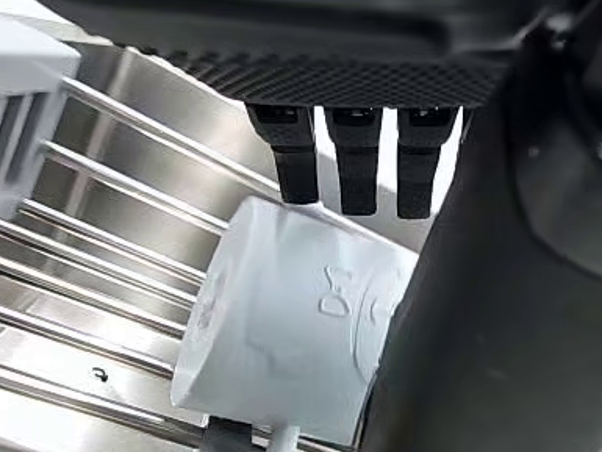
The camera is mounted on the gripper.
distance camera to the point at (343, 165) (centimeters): 14.7
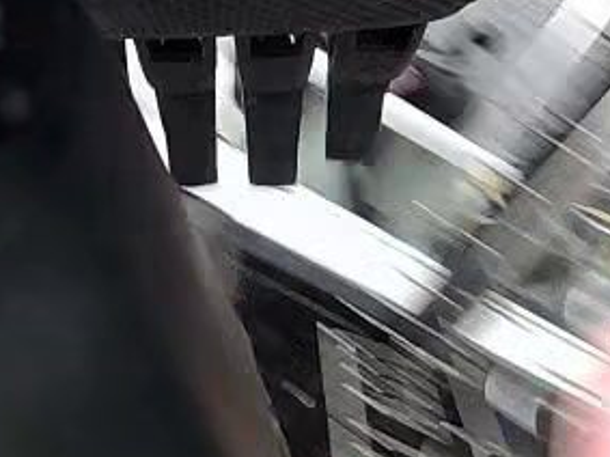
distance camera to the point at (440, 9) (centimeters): 8.1
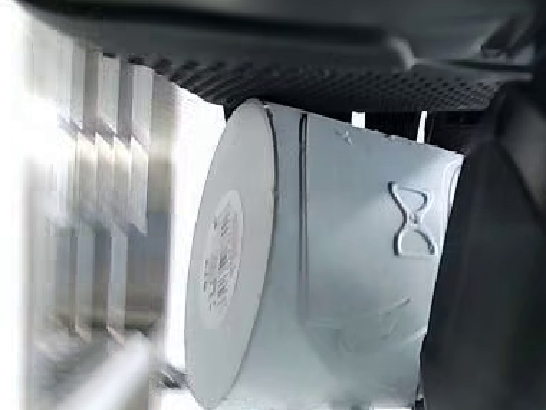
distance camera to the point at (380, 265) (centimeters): 7.3
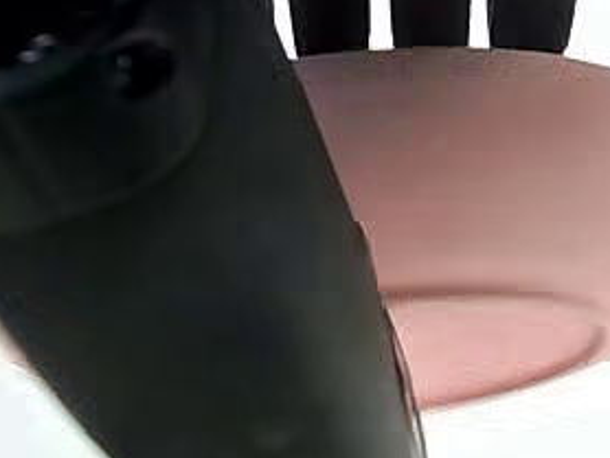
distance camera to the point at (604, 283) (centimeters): 13.0
